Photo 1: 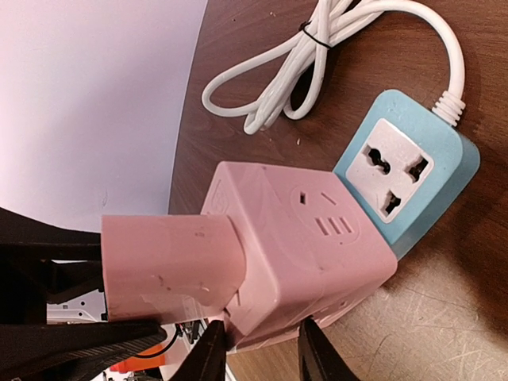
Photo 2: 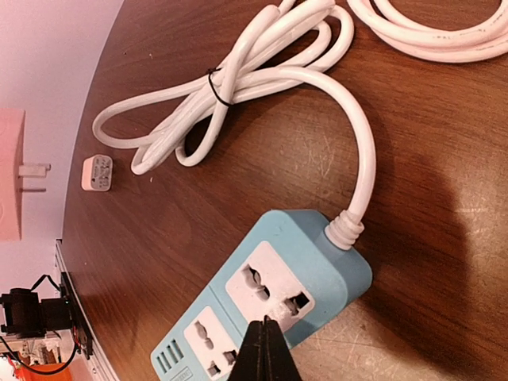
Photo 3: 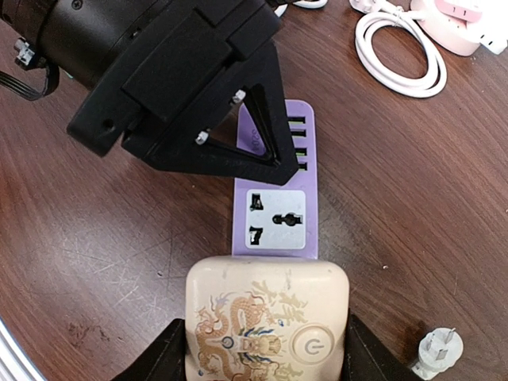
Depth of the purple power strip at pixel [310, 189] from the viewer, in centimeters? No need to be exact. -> Somewhere near 15 centimeters.
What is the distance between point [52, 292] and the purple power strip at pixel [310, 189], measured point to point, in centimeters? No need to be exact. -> The distance is about 22 centimeters.
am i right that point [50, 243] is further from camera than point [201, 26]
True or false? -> true
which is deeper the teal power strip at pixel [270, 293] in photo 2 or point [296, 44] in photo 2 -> Looks like point [296, 44] in photo 2.
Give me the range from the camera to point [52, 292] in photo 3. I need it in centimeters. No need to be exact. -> The camera is 17 centimeters from point [52, 292] in photo 3.
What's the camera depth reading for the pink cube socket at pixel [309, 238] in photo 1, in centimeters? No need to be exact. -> It's about 8 centimeters away.
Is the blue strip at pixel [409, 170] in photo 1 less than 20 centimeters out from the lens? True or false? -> true
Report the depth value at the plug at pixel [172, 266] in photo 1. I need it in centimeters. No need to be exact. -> 7 centimeters from the camera.
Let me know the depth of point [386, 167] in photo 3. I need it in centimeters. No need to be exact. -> 20 centimeters, roughly.
